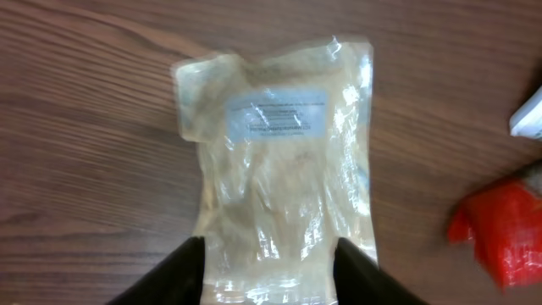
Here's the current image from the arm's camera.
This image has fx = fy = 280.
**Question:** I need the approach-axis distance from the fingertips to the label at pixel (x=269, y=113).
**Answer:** About 5.2 in, forward only.

